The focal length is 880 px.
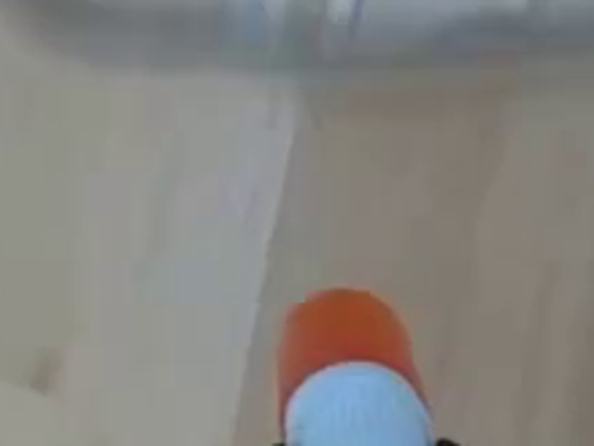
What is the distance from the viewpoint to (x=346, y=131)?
0.205 metres

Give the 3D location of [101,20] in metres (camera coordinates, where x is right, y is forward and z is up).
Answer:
(-0.048, 0.216, 0.048)

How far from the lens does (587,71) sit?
7.73 inches

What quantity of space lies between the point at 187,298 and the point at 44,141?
5.3cm

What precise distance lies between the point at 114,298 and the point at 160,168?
3.4 cm

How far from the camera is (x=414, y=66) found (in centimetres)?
20.3

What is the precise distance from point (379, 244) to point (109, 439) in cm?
8.2

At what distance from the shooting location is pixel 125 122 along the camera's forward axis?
21.4 centimetres

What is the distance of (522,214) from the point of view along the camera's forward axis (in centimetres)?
19.8

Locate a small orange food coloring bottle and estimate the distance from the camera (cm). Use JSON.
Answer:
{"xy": [341, 412], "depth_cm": 10.1}

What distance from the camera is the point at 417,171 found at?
0.202 m

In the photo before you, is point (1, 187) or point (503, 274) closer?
point (503, 274)

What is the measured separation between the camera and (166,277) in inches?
8.32

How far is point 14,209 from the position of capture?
0.717ft

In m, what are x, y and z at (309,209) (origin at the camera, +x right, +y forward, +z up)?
(0.003, 0.206, 0.003)

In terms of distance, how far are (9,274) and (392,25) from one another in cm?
11.1
